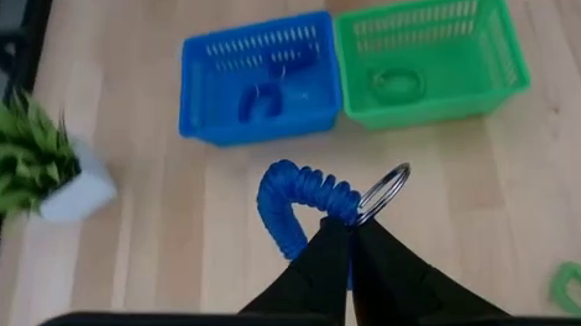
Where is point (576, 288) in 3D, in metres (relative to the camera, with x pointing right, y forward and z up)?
(0.225, 0.299, -0.099)

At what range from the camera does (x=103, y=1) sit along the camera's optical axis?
552 millimetres

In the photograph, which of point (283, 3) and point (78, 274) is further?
point (283, 3)

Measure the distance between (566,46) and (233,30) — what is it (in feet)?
1.08

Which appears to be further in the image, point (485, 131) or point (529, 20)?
point (529, 20)

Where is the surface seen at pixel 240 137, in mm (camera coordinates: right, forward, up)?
(-48, 394, 24)

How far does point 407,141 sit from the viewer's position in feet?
1.24

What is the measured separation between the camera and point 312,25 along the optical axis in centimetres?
39.7

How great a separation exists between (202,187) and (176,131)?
76mm

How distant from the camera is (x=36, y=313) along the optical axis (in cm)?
40.8

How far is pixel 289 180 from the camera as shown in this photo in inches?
4.74

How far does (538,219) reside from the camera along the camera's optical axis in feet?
1.07

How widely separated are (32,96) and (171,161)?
0.23 meters

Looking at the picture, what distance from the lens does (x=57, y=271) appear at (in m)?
0.42

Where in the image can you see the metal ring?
[380,193]

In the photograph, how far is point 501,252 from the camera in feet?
1.07

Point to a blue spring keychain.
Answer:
(291, 199)

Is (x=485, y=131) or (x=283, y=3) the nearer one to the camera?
(x=485, y=131)

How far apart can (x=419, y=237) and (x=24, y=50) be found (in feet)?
1.76
